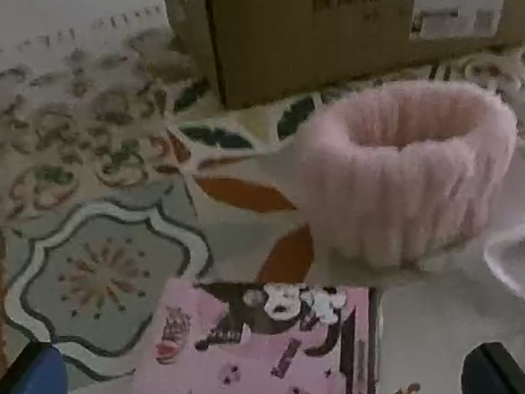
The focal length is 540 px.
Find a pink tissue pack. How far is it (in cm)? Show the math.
Pixel: (261, 364)
Edge pixels: (139, 360), (378, 371)
Span in pixels = √((378 - 139)² + (371 - 360)²) = 239 px
Physical span ≈ 7.0 cm
Depth = focal length · physical span / span in pixels = 540 · 7.0 / 239 = 15.8 cm
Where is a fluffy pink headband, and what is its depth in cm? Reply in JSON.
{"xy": [406, 175], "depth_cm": 17.4}
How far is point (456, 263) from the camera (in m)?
0.19
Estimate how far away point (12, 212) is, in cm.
24.8
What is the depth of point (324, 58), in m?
0.29
